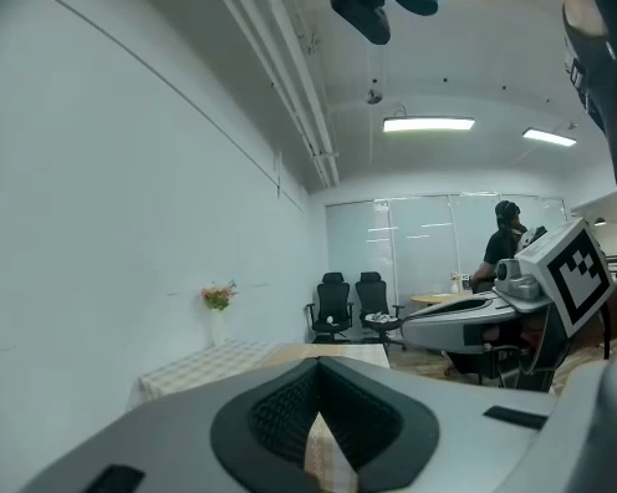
(1) What depth does the camera see the table located at x=192, y=362 at?
a: 1.48m b: 0.66m c: 0.99m d: 2.21m
Solution: b
(2) How distant is the spot at pixel x=304, y=164 from the table located at x=192, y=362?
a: 2.26m b: 4.59m c: 3.22m
Solution: c
(3) distance camera the spot at pixel x=304, y=164
a: 9.96m b: 3.20m c: 5.65m
Solution: b
(4) If you stretched a string from the spot at pixel x=406, y=252 straight to the spot at pixel x=431, y=278, how long would it be?
a: 0.57m b: 1.16m
Solution: a
(5) Depth check: which is nearer the camera, the spot at pixel x=228, y=272 or the spot at pixel x=431, y=278?
a: the spot at pixel x=228, y=272 b: the spot at pixel x=431, y=278
Solution: a
(6) Report the depth value at the spot at pixel x=182, y=328.
a: 0.75m b: 3.16m c: 1.54m
Solution: a
(7) What distance is the spot at pixel x=418, y=223 from the camera at?
a: 13.18m b: 4.66m c: 7.84m d: 2.77m
Solution: d
(8) Give me the range from the camera to the spot at pixel x=243, y=341.
a: 2.63m b: 1.60m c: 0.97m d: 0.59m
Solution: c
